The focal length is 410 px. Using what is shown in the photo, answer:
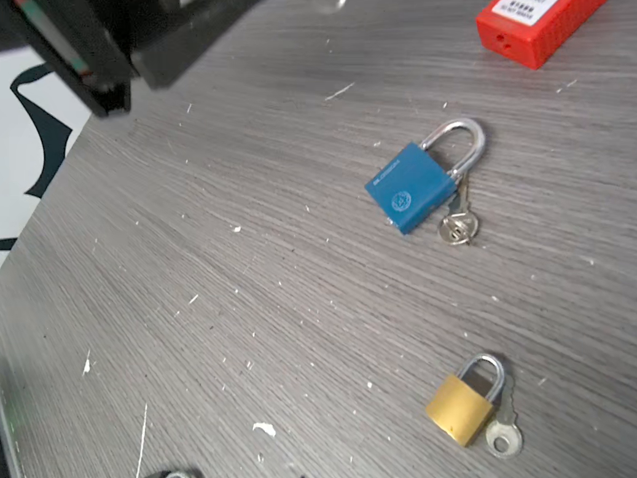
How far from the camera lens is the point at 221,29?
0.150 meters

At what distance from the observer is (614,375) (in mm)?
152

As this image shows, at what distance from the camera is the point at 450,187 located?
0.209 meters

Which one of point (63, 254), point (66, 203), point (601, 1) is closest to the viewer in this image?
point (601, 1)

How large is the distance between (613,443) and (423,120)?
0.173m

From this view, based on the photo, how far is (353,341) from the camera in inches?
8.37

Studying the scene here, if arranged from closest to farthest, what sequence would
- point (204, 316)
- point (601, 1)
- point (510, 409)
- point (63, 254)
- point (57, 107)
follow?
1. point (510, 409)
2. point (601, 1)
3. point (204, 316)
4. point (63, 254)
5. point (57, 107)

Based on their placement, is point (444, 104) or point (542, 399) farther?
point (444, 104)

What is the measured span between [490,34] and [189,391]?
26.4cm

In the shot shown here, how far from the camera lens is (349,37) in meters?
0.320

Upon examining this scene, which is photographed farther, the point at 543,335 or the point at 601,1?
the point at 601,1

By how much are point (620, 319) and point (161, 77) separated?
0.190 m

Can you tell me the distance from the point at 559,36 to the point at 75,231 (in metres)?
0.466

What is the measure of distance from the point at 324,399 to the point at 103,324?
9.32 inches

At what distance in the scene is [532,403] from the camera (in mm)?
161

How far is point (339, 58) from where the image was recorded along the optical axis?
1.035 ft

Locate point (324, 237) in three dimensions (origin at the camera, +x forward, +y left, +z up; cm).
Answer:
(25.3, -0.3, 0.0)

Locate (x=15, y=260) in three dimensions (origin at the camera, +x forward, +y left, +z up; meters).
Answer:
(0.521, 0.398, -0.027)

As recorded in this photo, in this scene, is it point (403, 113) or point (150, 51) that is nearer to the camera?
point (150, 51)

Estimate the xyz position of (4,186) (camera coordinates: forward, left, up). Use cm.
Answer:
(58.6, 45.8, 7.1)

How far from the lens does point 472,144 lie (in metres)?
0.225

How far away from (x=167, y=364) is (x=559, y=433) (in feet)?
0.777

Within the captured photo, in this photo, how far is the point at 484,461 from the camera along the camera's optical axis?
16.1cm
